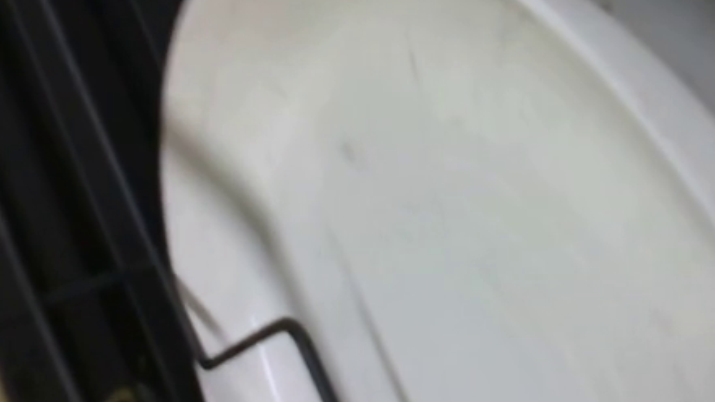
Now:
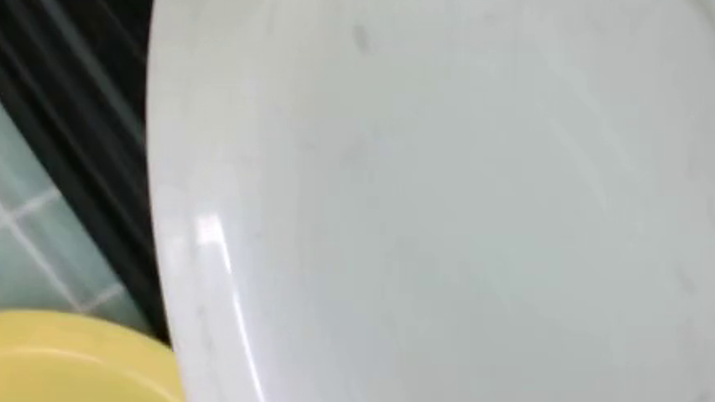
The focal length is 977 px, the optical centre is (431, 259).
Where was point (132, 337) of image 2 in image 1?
out of view
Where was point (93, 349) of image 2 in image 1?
out of view
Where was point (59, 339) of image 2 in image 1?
out of view
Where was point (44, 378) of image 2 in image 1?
out of view
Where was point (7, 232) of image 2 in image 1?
out of view
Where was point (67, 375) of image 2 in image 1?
out of view
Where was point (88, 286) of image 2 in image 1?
out of view
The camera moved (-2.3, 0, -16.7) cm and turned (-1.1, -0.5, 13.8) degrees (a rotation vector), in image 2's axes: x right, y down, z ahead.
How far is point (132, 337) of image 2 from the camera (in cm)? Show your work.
In image 1: out of view, so can't triangulate
Depth by eye ≈ 41.4 cm
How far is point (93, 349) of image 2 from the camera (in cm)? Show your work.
In image 1: out of view, so can't triangulate
Depth by eye ≈ 40.9 cm
